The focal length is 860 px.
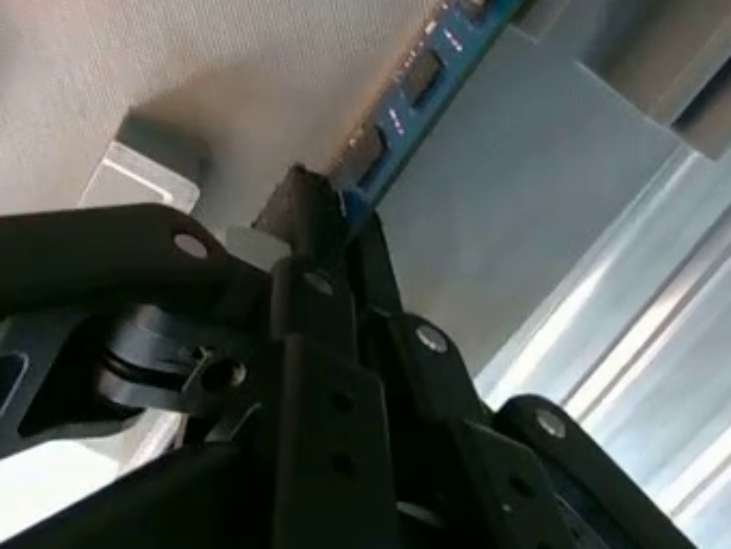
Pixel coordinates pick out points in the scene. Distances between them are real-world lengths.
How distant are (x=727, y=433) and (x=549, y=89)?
0.100 metres

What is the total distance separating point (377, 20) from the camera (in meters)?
0.145

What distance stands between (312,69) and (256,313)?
1.97 inches

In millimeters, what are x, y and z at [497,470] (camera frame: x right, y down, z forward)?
(15, 22, 99)

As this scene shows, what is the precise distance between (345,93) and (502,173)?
34 mm

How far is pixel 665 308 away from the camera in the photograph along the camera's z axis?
188mm

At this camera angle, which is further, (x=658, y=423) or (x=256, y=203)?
(x=658, y=423)

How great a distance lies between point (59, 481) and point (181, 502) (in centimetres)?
13.1

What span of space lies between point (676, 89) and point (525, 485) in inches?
2.82

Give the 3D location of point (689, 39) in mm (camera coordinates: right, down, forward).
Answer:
(49, -36, 137)

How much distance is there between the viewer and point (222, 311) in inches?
4.57

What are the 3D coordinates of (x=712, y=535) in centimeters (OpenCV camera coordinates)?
(8.6, 6.5, 22.2)

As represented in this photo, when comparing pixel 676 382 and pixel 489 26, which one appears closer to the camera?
pixel 489 26

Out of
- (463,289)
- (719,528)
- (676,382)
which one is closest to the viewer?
(463,289)

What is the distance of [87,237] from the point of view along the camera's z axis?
0.346ft

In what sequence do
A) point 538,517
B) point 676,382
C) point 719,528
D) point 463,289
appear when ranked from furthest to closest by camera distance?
1. point 719,528
2. point 676,382
3. point 463,289
4. point 538,517

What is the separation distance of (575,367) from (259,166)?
3.34 inches

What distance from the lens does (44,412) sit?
10.3 centimetres

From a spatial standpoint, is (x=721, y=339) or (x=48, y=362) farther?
(x=721, y=339)

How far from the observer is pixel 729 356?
7.70 inches

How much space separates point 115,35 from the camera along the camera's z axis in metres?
0.141

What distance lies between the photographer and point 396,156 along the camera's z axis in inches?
5.74

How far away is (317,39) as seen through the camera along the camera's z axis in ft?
0.478
